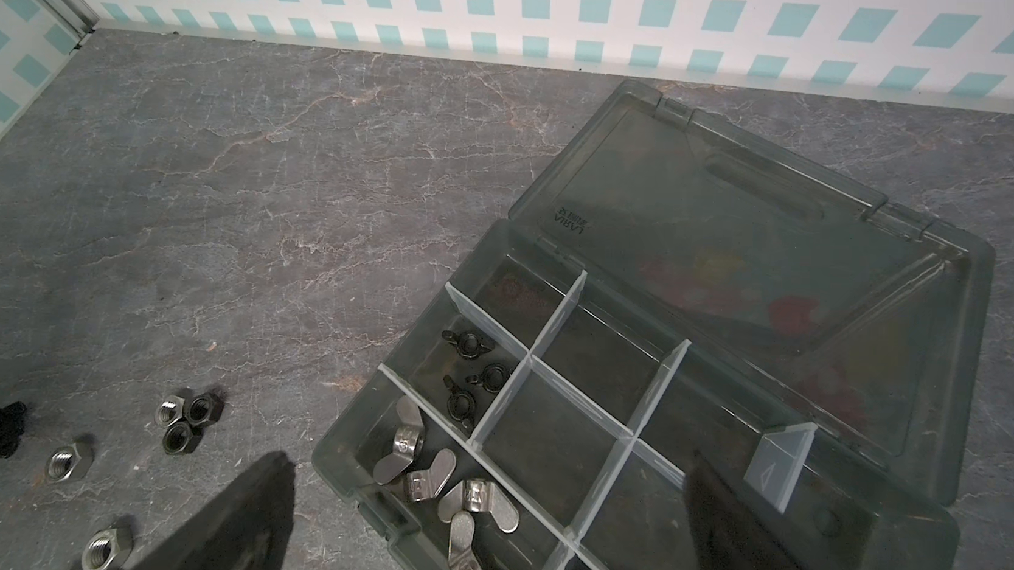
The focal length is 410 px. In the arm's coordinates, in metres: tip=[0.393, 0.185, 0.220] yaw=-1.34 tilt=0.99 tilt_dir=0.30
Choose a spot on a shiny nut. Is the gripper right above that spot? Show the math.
Shiny nut: pixel (70, 459)
Where the gripper would land: (518, 495)
Offset right in the picture ≈ -0.335 m
Offset up in the picture ≈ 0.019 m
Picture right, in the arm's axes = (cos(yaw), sin(yaw)) = (cos(-1.34), sin(-1.34)) = (0.229, -0.973)
Picture up, in the arm's axes = (-sin(yaw), cos(yaw)) = (0.973, 0.229)
Move = offset right · picture right + offset up · picture up = -0.335 · (0.229, -0.973) + 0.019 · (0.973, 0.229) = (-0.058, 0.330) m
New position = tip + move = (0.393, 0.185) + (-0.058, 0.330) = (0.335, 0.515) m
Distance to move = √((-0.058)² + 0.330²) = 0.335 m
Lined up (within 0.02 m)? 0.335 ≥ 0.02, so no
